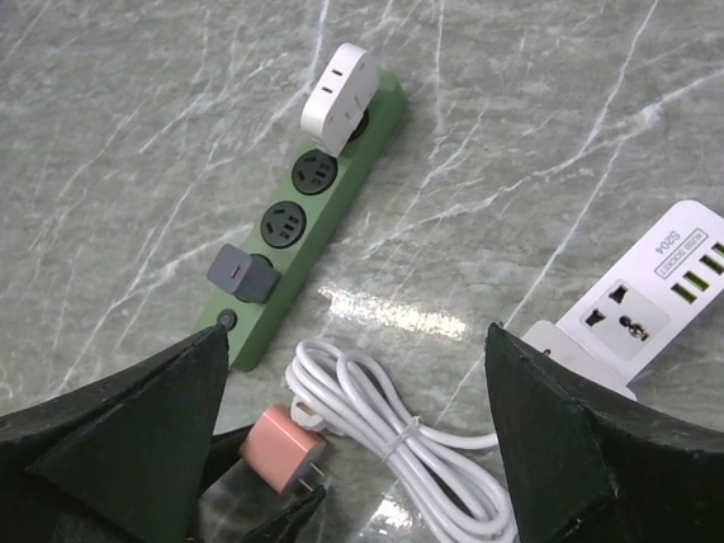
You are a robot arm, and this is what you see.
(1) Turning the image 90 degrees clockwise, in which half would the green power strip land, top or bottom?
Solution: Top
(2) Suppose the right side of the image were blacked out. Would the green power strip be hidden?
Solution: No
